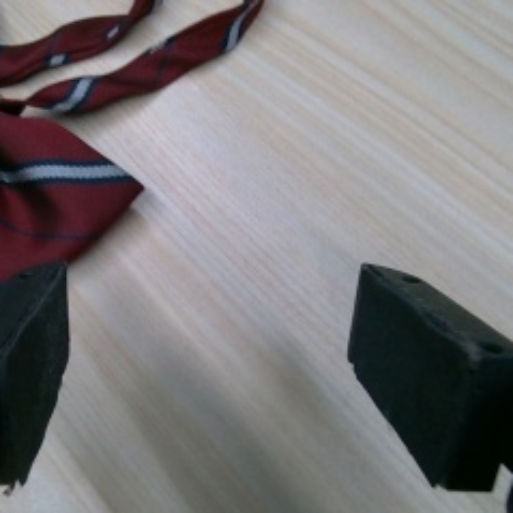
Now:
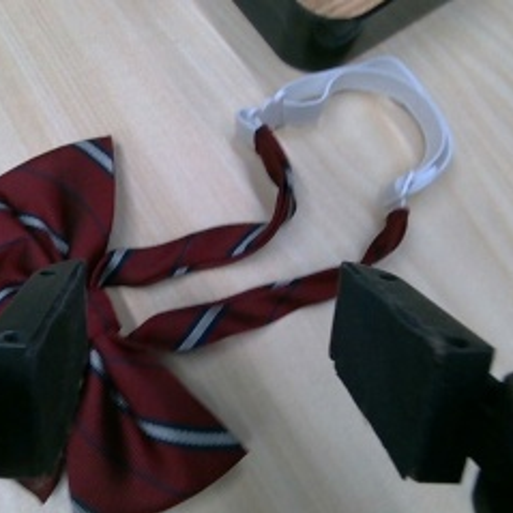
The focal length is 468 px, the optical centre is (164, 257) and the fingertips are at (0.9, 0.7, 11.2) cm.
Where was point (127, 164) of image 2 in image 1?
out of view
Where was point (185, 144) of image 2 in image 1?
out of view
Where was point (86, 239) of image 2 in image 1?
out of view
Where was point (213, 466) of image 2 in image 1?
[112, 202]
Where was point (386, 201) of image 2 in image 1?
out of view
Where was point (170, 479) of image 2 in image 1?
[69, 225]
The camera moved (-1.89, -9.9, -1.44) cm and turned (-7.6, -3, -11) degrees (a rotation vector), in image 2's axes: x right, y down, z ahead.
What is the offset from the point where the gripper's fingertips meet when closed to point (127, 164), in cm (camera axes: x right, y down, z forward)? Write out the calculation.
Same point in image 1: out of view, so can't triangulate
Depth: about 17.9 cm
Right of the camera = (x - centre x) * depth / focal length = (127 - 164) * 17.9 / 468 = -1.4 cm
Down from the camera = (y - centre y) * depth / focal length = (164 - 257) * 17.9 / 468 = -3.6 cm
From the fingertips = (right, down, depth) - fingertips = (-1.4, -3.6, 17.9) - (0.9, 0.7, 11.2) = (-2.3, -4.3, 6.7) cm
Would the fingertips close on that exact spot? no
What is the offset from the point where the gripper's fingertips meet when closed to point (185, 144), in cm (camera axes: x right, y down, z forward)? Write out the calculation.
Same point in image 1: out of view, so can't triangulate
Depth: about 18.0 cm
Right of the camera = (x - centre x) * depth / focal length = (185 - 164) * 18.0 / 468 = 0.8 cm
Down from the camera = (y - centre y) * depth / focal length = (144 - 257) * 18.0 / 468 = -4.3 cm
From the fingertips = (right, down, depth) - fingertips = (0.8, -4.3, 18.0) - (0.9, 0.7, 11.2) = (-0.1, -5.0, 6.8) cm
Would the fingertips close on that exact spot? no
